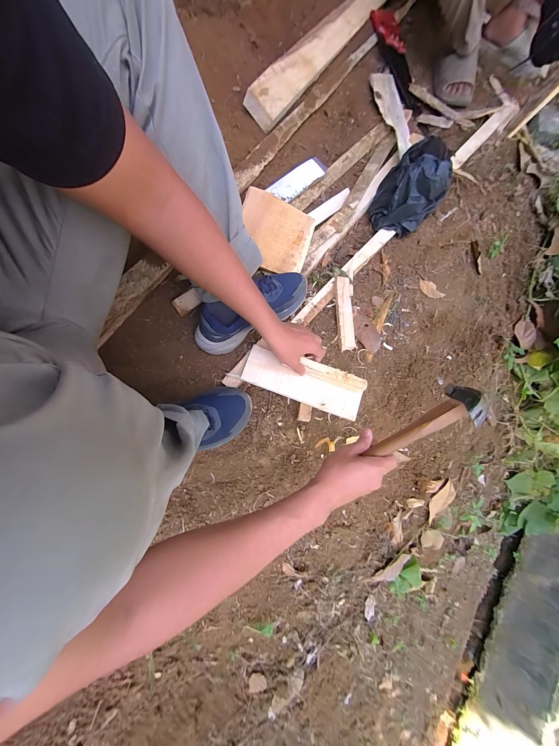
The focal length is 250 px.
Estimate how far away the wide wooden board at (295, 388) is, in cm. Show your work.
Opposite edges: (245, 362), (360, 403)
Real size: about 26.9 cm
Apparent size = sqrt((360 - 245)^2 + (403 - 362)^2) = 122 px
Depth = focal length * real size / apparent size = 250 * 26.9 / 122 = 55.1 cm
